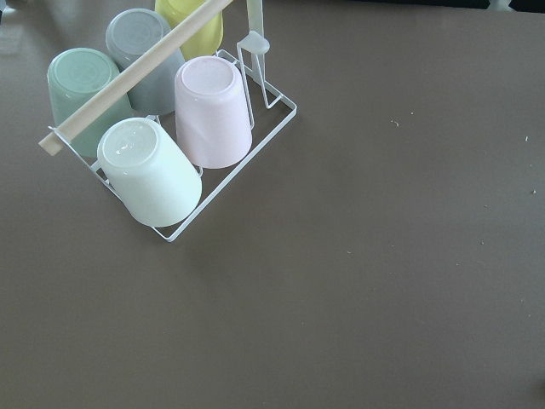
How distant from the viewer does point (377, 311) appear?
431 millimetres

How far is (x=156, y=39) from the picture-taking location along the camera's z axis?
1.129ft

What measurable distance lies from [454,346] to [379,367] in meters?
0.085

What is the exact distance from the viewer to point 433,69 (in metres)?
0.527

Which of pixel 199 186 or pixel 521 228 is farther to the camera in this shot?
pixel 521 228

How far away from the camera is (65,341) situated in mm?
415

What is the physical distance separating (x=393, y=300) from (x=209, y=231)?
0.219m

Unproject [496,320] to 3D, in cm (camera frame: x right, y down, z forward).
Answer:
(24.4, 12.4, 43.1)

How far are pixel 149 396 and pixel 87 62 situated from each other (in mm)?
323

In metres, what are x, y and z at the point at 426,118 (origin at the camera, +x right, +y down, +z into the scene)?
(0.195, -0.113, 0.505)

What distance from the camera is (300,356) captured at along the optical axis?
16.37 inches

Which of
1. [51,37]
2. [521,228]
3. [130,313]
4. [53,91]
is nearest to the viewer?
[53,91]

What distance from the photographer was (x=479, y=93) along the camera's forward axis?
51.7cm

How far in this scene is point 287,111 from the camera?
50.2 centimetres

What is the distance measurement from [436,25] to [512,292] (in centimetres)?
36.5

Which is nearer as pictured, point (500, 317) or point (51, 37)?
point (500, 317)

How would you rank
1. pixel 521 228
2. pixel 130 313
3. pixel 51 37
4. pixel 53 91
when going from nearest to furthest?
pixel 53 91
pixel 130 313
pixel 521 228
pixel 51 37

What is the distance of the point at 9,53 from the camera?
521mm

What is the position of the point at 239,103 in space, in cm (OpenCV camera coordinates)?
(-2.9, -8.9, 34.2)

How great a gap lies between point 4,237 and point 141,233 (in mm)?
154

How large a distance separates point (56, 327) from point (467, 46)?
2.024 feet

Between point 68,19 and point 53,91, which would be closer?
point 53,91

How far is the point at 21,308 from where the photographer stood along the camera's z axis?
42.4cm
